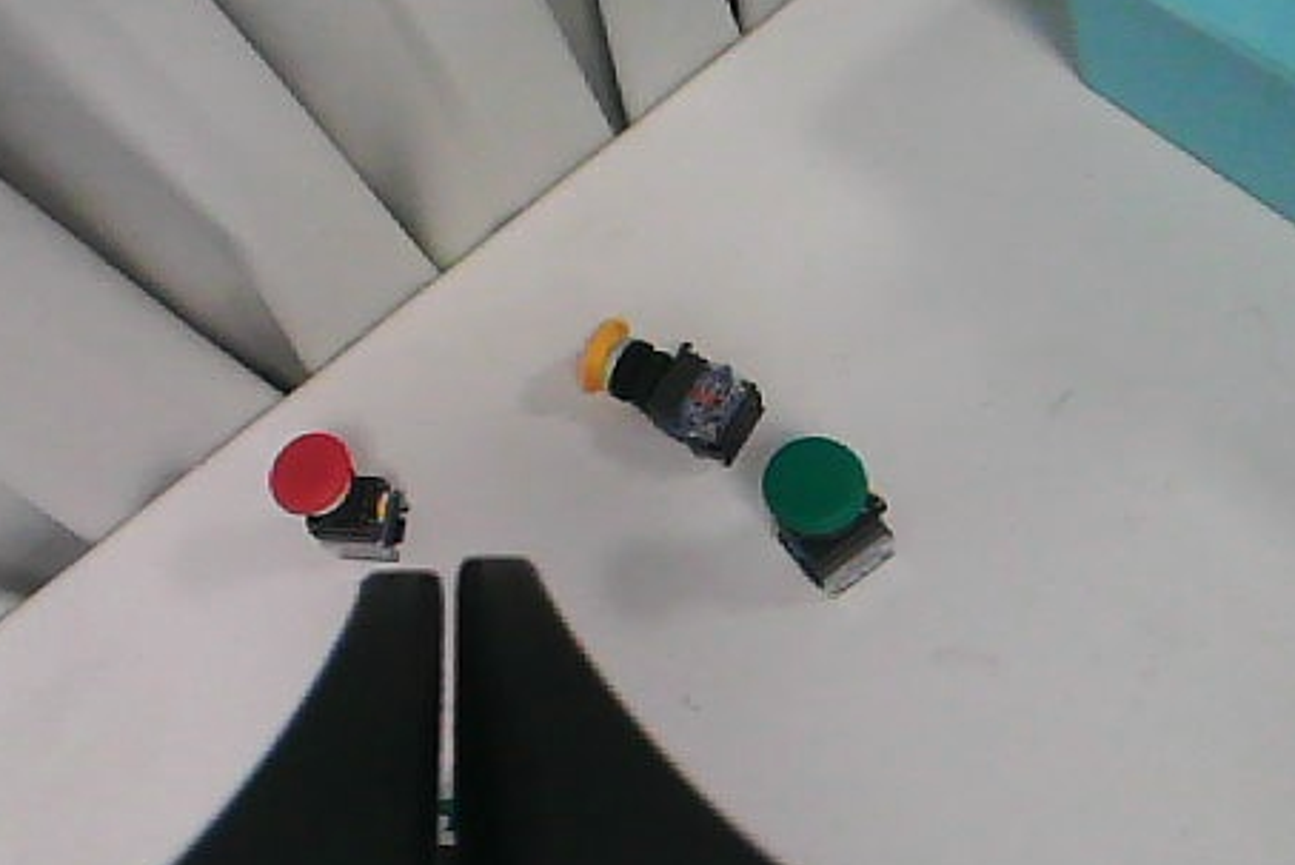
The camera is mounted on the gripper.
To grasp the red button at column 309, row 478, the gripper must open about 4 centimeters.
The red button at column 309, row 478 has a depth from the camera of 62 centimeters.
